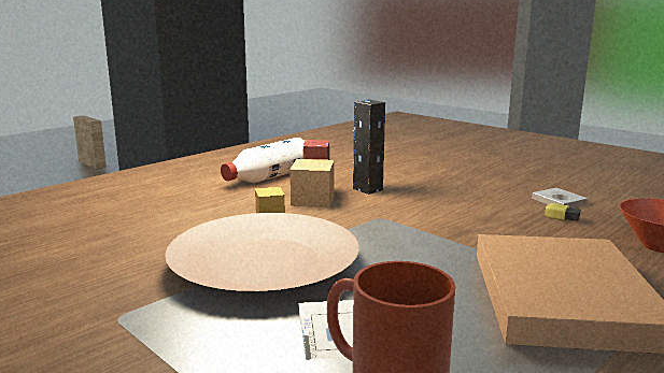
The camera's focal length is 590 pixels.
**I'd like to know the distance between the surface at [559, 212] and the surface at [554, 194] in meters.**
Approximately 0.10 m

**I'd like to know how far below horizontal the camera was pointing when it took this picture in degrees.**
Approximately 18°

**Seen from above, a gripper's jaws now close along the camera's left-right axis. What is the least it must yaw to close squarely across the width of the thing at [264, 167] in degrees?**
Approximately 42°

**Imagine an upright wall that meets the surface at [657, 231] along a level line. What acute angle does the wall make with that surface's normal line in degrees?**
Approximately 56°

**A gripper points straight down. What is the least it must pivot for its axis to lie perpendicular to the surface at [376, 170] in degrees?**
Approximately 90°

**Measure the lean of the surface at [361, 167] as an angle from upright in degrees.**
Approximately 0°

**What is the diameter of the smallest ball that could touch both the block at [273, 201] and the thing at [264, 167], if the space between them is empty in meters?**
Approximately 0.11 m

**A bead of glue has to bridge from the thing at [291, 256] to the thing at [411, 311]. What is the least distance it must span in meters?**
Approximately 0.12 m

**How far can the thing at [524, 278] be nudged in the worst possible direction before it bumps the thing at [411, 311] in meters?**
Approximately 0.10 m

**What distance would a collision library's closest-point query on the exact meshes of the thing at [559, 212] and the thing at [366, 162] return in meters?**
Approximately 0.26 m

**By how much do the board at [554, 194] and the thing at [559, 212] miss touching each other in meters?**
Approximately 0.03 m

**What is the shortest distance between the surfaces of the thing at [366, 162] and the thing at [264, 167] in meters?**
Approximately 0.12 m

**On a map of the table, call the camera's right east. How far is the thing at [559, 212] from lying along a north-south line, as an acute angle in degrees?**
Approximately 57°

